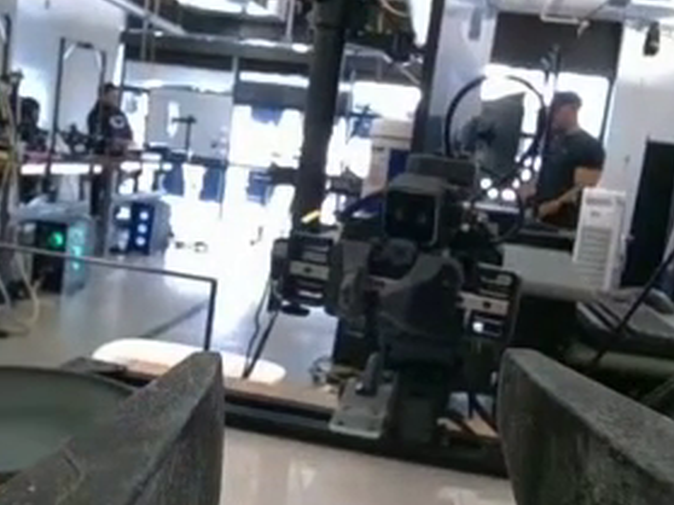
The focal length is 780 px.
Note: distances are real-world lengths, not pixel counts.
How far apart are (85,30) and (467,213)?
16.658 feet

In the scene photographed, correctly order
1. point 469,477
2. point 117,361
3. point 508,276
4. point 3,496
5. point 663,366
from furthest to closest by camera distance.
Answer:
point 663,366
point 117,361
point 469,477
point 508,276
point 3,496

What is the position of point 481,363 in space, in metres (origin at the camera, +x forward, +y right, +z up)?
(0.767, 0.140, -0.108)

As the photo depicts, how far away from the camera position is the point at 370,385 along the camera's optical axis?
86.7 centimetres

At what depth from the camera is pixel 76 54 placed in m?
5.07

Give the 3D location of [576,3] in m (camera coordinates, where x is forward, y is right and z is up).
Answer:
(5.248, 1.573, 1.644)

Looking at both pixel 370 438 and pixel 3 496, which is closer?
pixel 3 496

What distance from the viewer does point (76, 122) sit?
5074mm

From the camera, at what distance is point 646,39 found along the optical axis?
17.096 ft

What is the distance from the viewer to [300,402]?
0.84 m

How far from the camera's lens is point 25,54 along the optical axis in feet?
16.66

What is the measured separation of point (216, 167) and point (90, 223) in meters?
0.87

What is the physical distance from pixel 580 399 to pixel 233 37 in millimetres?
5342

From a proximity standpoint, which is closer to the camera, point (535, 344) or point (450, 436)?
point (450, 436)

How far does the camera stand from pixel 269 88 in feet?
16.40

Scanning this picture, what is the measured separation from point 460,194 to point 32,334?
125.25 inches

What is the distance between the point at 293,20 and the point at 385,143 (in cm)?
407.9

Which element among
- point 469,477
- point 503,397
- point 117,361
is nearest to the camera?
point 503,397

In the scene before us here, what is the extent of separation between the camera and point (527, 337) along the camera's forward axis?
3.476ft

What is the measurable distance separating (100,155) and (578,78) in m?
3.20

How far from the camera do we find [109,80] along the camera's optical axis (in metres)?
5.03

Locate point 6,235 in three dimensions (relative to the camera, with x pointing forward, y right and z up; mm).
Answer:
(4206, -1824, 94)

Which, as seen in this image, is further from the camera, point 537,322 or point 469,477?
point 537,322
